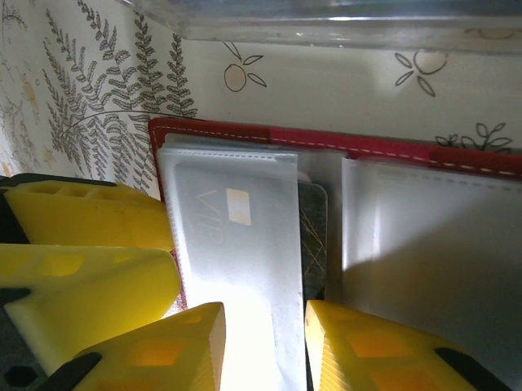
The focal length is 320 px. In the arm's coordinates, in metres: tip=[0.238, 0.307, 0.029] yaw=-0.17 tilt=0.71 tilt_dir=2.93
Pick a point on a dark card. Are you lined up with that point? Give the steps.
Dark card: pixel (312, 228)
Where the gripper would land, going straight down: (285, 300)
Error right in the picture ~ 0.008 m
Error up in the picture ~ 0.028 m
Picture right, in the arm's axes = (cos(yaw), sin(yaw)) = (cos(-0.17), sin(-0.17)) = (0.986, -0.169)
Picture up, in the arm's axes = (-sin(yaw), cos(yaw)) = (0.169, 0.986)
Move = error right * picture right + error up * picture up = 0.008 * (0.986, -0.169) + 0.028 * (0.169, 0.986) = (0.013, 0.026) m
Goal = tip + move = (0.238, 0.307) + (0.013, 0.026) = (0.251, 0.333) m
Length of the move = sqrt(0.013**2 + 0.026**2) = 0.029 m
Lined up (within 0.02 m)? 0.029 >= 0.02, so no
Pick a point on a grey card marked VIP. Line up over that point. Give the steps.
Grey card marked VIP: pixel (228, 220)
Where the gripper would land, going straight down: (285, 300)
Error right in the picture ~ -0.021 m
Error up in the picture ~ 0.022 m
Picture right, in the arm's axes = (cos(yaw), sin(yaw)) = (cos(-0.17), sin(-0.17)) = (0.986, -0.169)
Picture up, in the arm's axes = (-sin(yaw), cos(yaw)) = (0.169, 0.986)
Move = error right * picture right + error up * picture up = -0.021 * (0.986, -0.169) + 0.022 * (0.169, 0.986) = (-0.017, 0.025) m
Goal = tip + move = (0.238, 0.307) + (-0.017, 0.025) = (0.221, 0.332) m
Length of the move = sqrt((-0.017)**2 + 0.025**2) = 0.030 m
Lined up to begin with (within 0.02 m)? 0.030 >= 0.02, so no
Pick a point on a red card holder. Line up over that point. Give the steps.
Red card holder: pixel (391, 151)
Where the gripper would land, going straight down: (285, 300)
Error right in the picture ~ 0.024 m
Error up in the picture ~ 0.050 m
Picture right, in the arm's axes = (cos(yaw), sin(yaw)) = (cos(-0.17), sin(-0.17)) = (0.986, -0.169)
Picture up, in the arm's axes = (-sin(yaw), cos(yaw)) = (0.169, 0.986)
Move = error right * picture right + error up * picture up = 0.024 * (0.986, -0.169) + 0.050 * (0.169, 0.986) = (0.032, 0.045) m
Goal = tip + move = (0.238, 0.307) + (0.032, 0.045) = (0.270, 0.352) m
Length of the move = sqrt(0.032**2 + 0.045**2) = 0.055 m
Lined up to begin with (within 0.02 m)? 0.055 >= 0.02, so no
